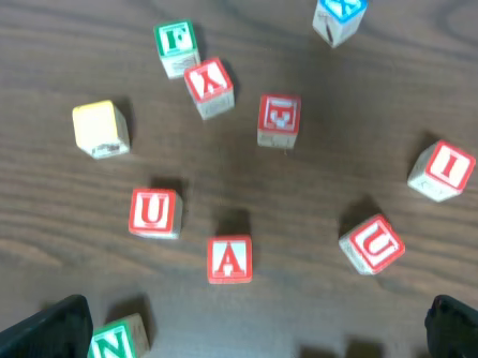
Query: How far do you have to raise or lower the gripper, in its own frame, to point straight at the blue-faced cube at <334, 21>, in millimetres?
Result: 74 mm up
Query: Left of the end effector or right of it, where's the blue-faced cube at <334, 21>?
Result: right
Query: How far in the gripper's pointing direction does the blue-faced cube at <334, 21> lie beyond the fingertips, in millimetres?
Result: 245 mm
